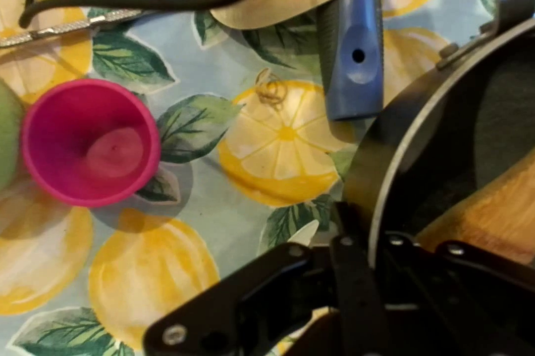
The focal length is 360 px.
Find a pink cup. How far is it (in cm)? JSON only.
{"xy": [89, 140], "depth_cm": 19.3}
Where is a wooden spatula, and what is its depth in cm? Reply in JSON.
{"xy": [501, 220], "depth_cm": 13.8}
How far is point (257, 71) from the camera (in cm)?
20.8
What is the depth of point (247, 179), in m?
0.21
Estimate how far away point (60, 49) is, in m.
0.20
